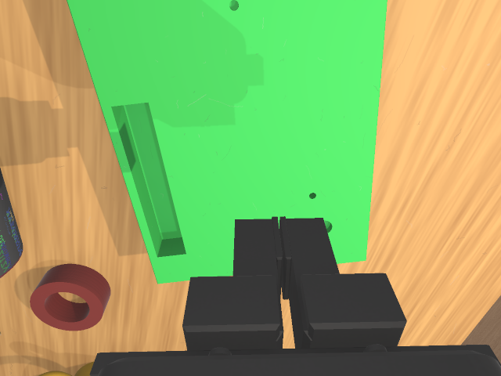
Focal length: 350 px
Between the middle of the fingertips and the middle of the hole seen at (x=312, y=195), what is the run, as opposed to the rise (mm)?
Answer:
40
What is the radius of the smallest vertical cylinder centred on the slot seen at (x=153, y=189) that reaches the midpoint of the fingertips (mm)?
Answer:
64
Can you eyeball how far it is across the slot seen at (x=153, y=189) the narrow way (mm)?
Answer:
18
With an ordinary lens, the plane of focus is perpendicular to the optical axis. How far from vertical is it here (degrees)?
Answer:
60
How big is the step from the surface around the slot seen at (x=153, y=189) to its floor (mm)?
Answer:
18
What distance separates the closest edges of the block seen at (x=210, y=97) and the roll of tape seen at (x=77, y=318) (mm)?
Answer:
57
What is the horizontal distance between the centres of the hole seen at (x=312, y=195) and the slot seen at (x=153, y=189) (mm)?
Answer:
91
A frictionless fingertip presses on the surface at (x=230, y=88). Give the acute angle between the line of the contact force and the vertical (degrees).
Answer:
0
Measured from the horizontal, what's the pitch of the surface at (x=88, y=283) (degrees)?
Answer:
90
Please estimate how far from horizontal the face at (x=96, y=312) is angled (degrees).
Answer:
0
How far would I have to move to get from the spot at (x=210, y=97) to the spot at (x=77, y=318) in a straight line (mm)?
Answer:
210
